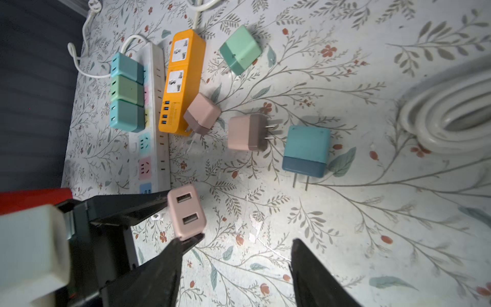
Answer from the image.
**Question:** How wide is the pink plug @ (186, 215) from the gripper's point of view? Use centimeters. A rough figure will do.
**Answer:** It's about 3 centimeters across.

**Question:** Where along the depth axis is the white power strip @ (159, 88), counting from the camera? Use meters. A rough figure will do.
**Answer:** Somewhere near 0.33 meters.

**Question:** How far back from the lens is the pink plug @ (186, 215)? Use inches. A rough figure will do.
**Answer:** It's about 6 inches away.

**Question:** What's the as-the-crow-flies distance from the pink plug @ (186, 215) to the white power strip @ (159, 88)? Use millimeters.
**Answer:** Somewhere around 263 millimeters.

